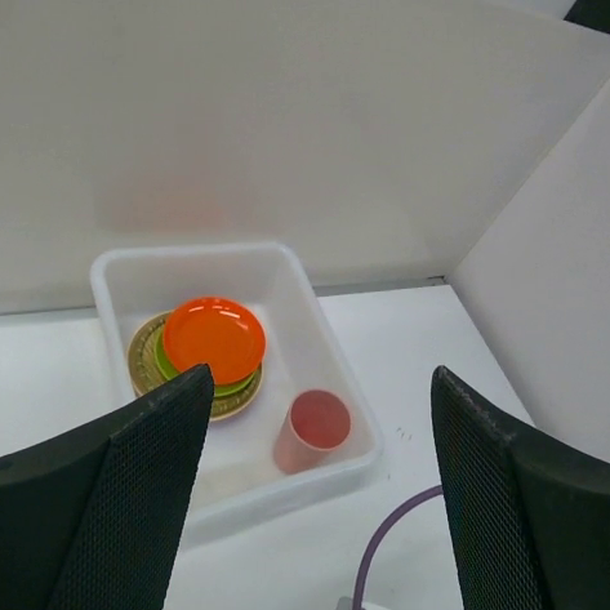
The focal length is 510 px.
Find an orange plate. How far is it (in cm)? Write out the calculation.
Pixel: (214, 332)
Edge pixels: (166, 320), (262, 357)
Size in pixels = √((262 - 166)² + (357 - 320)²) = 103 px
Real size ≈ 15.3 cm
Distance from the camera = focal length × real size / size in pixels = 510 × 15.3 / 103 = 75.8 cm
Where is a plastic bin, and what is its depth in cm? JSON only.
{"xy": [228, 470], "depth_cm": 70.9}
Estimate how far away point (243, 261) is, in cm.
81.4
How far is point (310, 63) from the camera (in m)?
0.59
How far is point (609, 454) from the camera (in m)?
0.88
